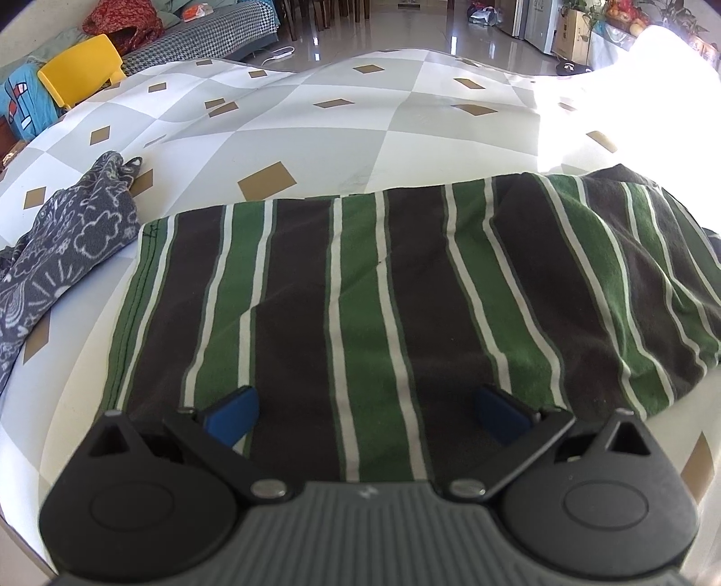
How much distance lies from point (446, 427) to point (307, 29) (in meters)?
2.798

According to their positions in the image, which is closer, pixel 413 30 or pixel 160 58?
pixel 160 58

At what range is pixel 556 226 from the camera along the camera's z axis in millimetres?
172

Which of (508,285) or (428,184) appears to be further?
(428,184)

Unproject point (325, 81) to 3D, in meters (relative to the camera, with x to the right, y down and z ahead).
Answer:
(-0.066, -0.359, 0.435)

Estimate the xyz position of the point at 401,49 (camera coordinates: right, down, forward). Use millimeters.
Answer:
(73, -562, 561)

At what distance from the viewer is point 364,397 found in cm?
15.2

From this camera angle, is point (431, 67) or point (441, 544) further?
point (431, 67)

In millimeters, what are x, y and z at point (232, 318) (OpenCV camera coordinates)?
(-77, 4, 180)

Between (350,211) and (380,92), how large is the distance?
30.7 centimetres

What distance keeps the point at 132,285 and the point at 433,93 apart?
1.473 ft

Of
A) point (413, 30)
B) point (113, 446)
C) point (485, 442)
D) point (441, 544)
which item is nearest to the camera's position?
point (441, 544)

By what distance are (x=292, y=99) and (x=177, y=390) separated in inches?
16.30

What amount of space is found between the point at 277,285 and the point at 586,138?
38.5 cm

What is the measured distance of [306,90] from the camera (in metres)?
0.414

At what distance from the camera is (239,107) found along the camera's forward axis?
388mm

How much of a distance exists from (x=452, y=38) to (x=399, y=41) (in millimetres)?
491

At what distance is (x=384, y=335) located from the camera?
169mm

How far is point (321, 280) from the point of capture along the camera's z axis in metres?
0.188

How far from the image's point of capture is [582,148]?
0.934 feet

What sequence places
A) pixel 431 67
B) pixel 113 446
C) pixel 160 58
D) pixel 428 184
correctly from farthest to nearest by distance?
1. pixel 160 58
2. pixel 431 67
3. pixel 428 184
4. pixel 113 446

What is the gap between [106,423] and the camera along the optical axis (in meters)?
0.069

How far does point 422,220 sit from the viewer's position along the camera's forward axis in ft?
0.690
